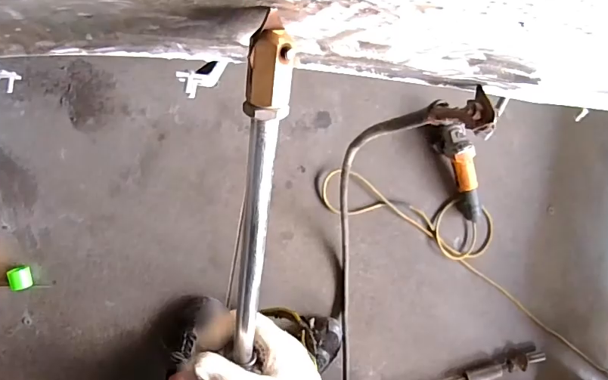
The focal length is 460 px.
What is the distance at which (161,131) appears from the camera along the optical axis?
3.658 feet

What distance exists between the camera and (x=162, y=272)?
112.5 cm

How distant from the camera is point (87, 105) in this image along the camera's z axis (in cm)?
108.9

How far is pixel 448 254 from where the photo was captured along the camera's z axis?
1255mm

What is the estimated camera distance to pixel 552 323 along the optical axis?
4.437 ft

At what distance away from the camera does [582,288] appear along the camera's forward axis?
134.6 centimetres

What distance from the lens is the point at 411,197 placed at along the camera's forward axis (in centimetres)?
122.9

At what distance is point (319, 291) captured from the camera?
121.0 centimetres
